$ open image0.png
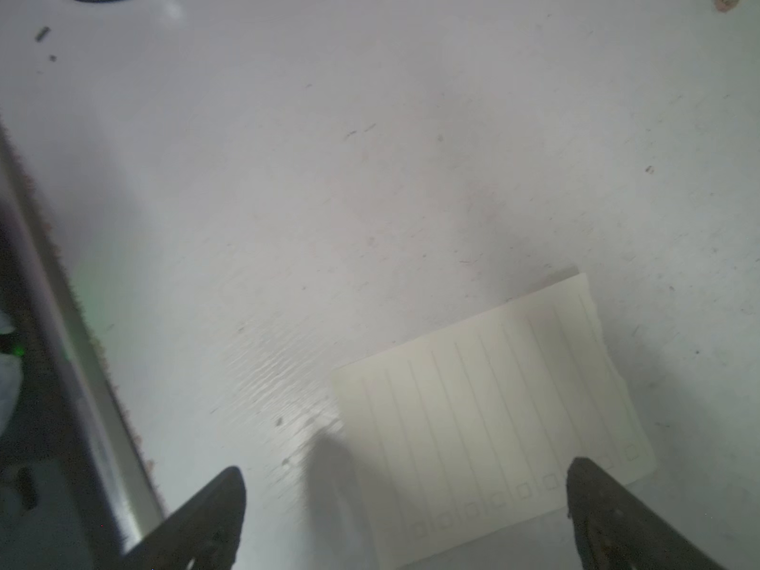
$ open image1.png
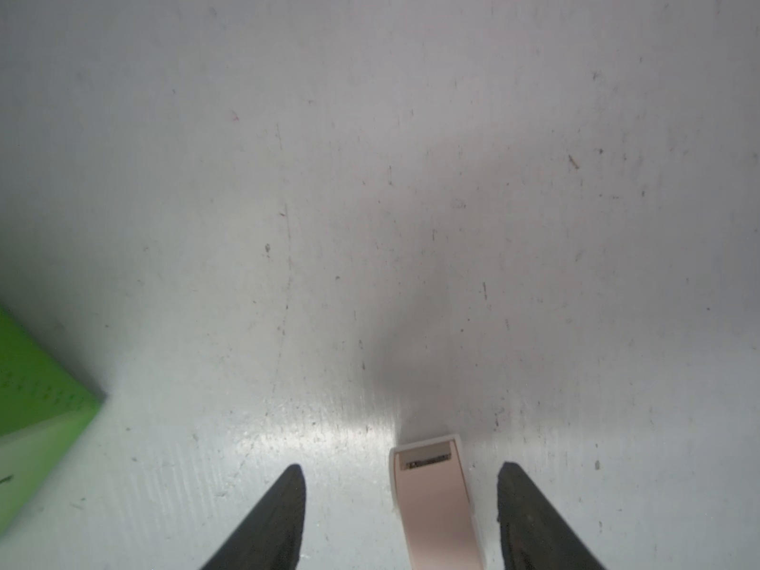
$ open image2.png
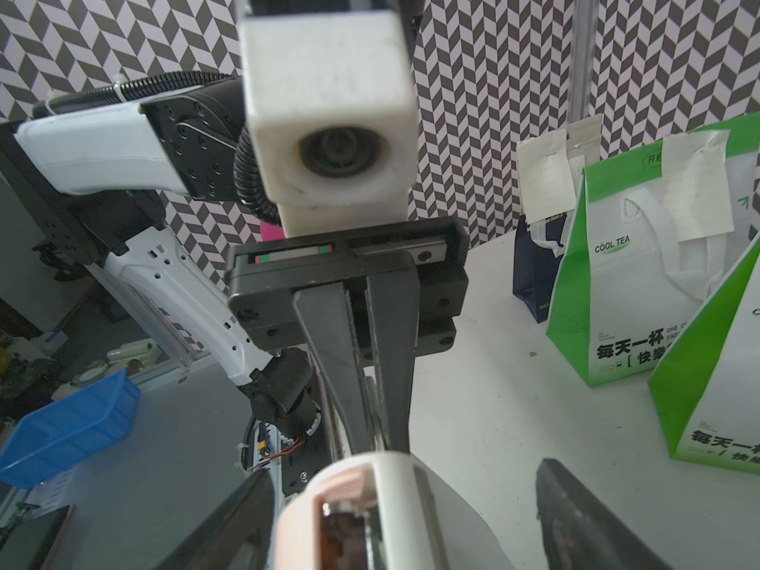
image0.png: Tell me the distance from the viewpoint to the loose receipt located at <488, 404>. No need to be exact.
5 inches
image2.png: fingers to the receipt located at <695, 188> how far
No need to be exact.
17 inches
